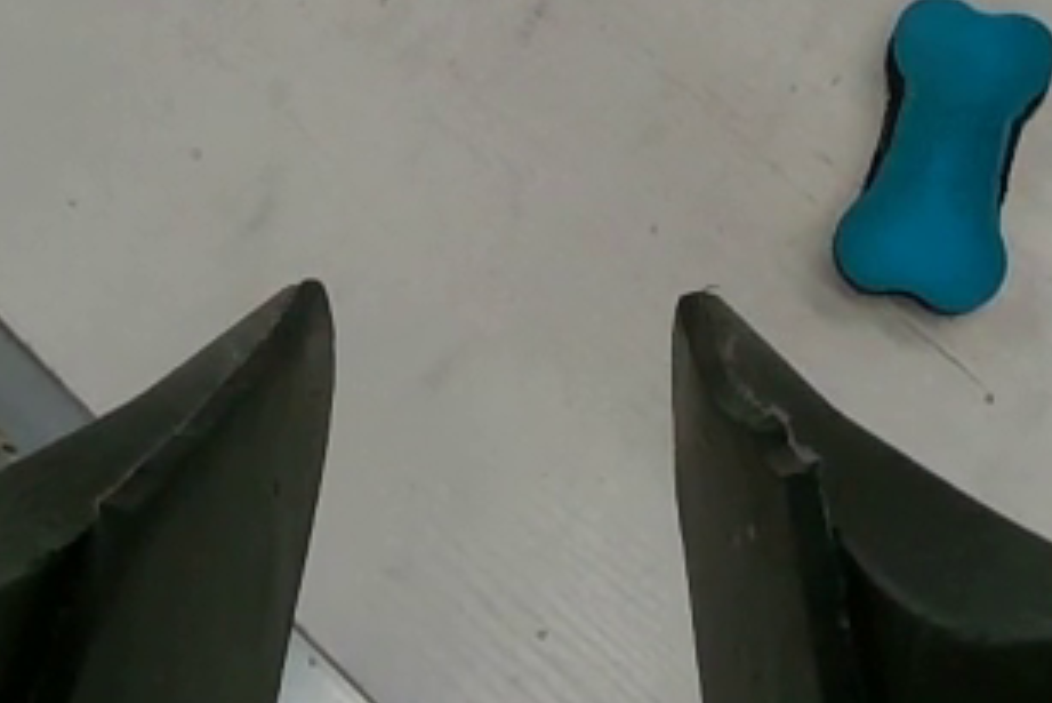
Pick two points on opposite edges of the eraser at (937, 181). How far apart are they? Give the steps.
Physical span ~ 7.0 cm
Endpoints: (909, 299), (979, 13)
Span in the image = sqrt((979 - 909)**2 + (299 - 13)**2) = 294 px
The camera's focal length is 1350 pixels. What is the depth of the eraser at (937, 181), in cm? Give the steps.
Distance = focal length * physical span / span in the image = 1350 * 7.0 / 294 = 32.1 cm
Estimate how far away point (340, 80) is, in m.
0.365
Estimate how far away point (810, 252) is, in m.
0.335
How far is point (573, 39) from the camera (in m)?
0.356
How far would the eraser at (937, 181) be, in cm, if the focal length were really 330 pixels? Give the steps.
Distance = focal length * physical span / span in the image = 330 * 7.0 / 294 = 7.9 cm
